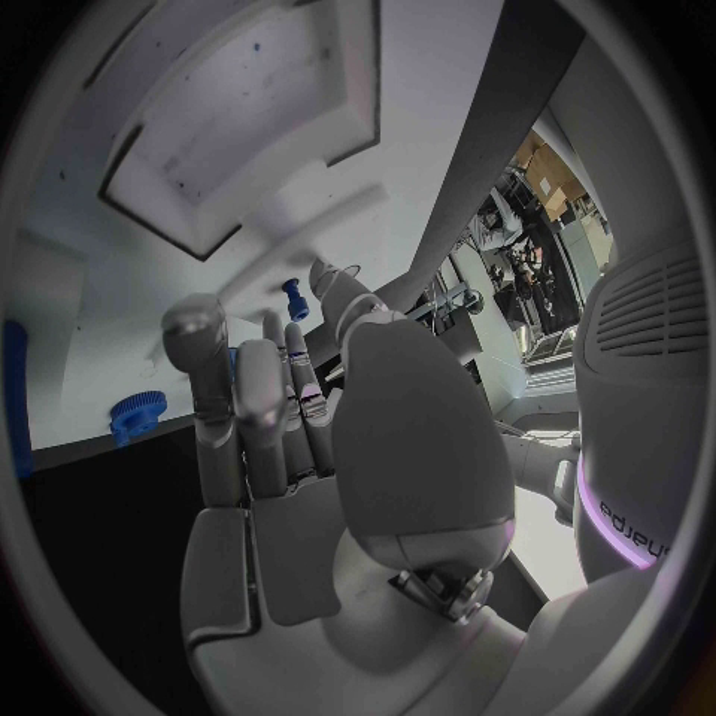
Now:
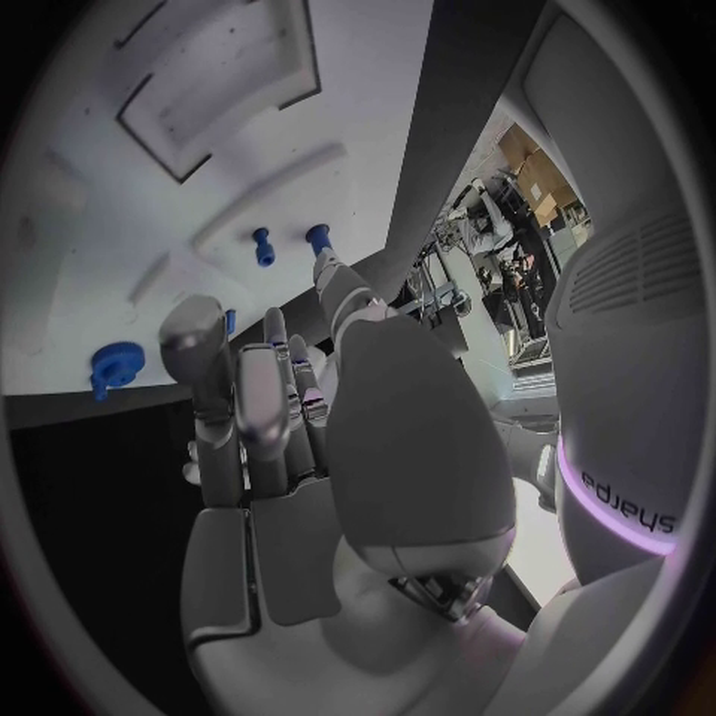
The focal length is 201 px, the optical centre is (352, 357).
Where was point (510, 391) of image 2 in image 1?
[524, 388]
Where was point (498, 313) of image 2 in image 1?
[510, 310]
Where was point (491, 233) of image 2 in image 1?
[501, 229]
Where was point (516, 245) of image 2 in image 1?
[527, 240]
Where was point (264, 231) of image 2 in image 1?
[295, 282]
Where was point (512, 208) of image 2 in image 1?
[521, 202]
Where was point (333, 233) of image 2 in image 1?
[363, 271]
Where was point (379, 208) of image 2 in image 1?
[409, 238]
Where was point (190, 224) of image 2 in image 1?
[211, 284]
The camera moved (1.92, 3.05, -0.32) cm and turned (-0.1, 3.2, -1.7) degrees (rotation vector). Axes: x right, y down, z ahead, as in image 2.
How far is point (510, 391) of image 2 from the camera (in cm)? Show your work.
In image 1: (524, 388)
Lens distortion: too large to triangulate
Estimated depth ≈ 293.4 cm
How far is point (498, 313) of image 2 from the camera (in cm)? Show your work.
In image 1: (510, 310)
Lens distortion: too large to triangulate
Estimated depth ≈ 263.2 cm
